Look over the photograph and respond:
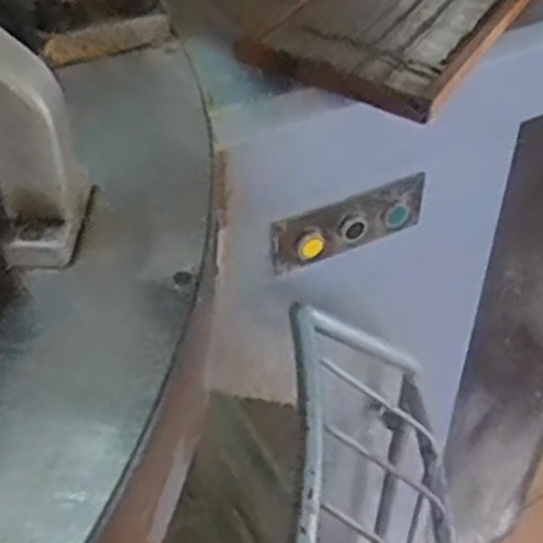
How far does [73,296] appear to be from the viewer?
0.484m

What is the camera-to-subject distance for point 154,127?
592mm

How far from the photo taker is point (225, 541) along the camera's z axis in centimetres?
159.3

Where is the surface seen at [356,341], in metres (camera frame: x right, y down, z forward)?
(0.084, 0.069, 0.817)

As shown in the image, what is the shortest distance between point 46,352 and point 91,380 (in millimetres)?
32

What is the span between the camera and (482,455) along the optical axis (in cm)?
137.3

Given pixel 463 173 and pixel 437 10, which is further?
pixel 463 173

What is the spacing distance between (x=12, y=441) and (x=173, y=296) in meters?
0.120

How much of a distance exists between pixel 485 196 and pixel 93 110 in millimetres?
507

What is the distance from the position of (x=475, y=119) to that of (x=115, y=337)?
0.564m

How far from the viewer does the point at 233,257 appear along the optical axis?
2.278ft

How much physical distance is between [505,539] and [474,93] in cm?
107.9

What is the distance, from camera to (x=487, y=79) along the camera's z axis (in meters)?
0.850

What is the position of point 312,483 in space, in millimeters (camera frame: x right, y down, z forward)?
(31, 157, 621)

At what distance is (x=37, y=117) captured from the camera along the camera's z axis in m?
0.453

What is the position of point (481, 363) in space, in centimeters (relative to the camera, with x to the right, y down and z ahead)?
(29.2, 12.8, 114.5)

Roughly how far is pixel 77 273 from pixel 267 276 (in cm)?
26.7

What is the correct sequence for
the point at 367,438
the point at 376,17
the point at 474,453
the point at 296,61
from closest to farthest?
1. the point at 296,61
2. the point at 376,17
3. the point at 367,438
4. the point at 474,453

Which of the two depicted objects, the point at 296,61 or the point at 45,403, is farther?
the point at 296,61

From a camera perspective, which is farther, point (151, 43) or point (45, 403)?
point (151, 43)

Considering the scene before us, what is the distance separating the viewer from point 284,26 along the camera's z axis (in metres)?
0.697

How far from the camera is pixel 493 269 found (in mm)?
1022

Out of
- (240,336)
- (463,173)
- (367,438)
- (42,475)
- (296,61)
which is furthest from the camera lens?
(367,438)
